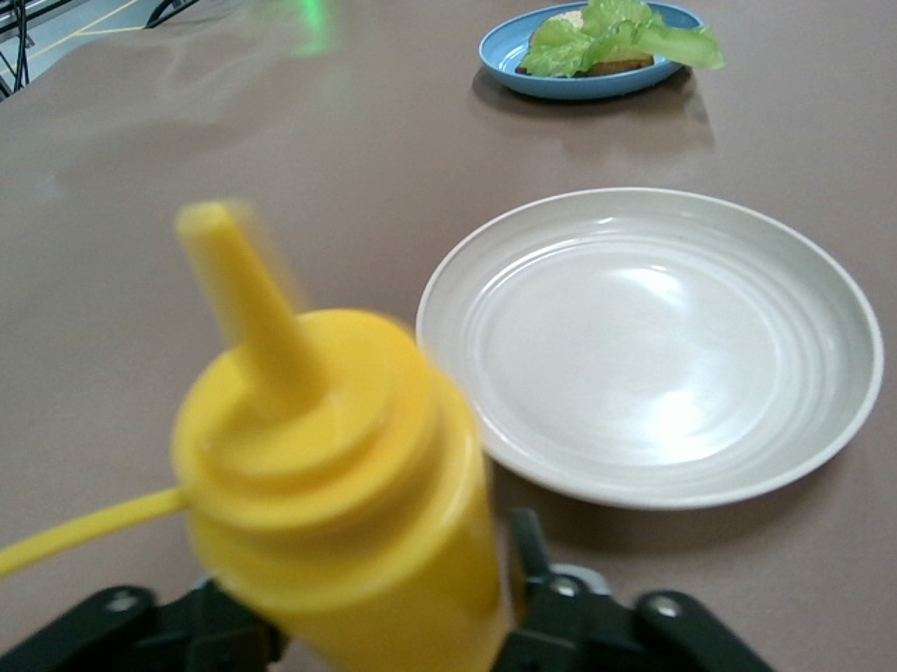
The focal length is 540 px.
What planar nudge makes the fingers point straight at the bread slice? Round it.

6 inches to the right, then 10 inches up

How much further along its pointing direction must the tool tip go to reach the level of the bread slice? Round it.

approximately 12 inches

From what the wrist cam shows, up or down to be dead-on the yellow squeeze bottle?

up

